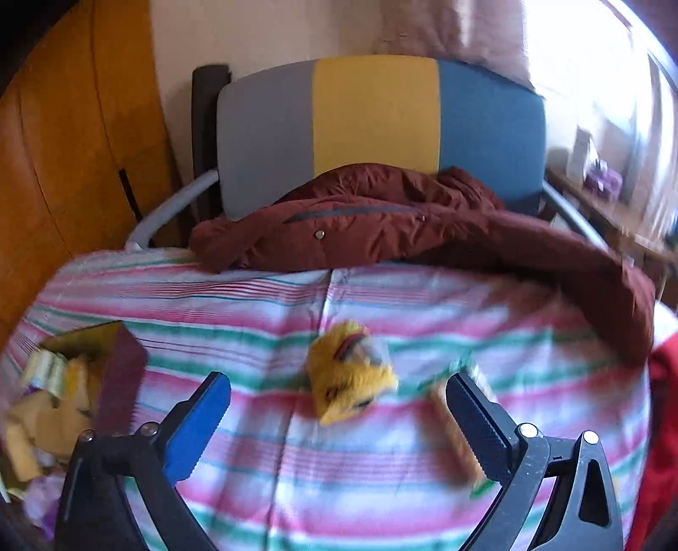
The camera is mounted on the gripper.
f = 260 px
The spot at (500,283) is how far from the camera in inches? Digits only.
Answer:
11.1
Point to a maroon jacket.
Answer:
(424,225)
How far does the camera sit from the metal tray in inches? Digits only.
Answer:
not visible
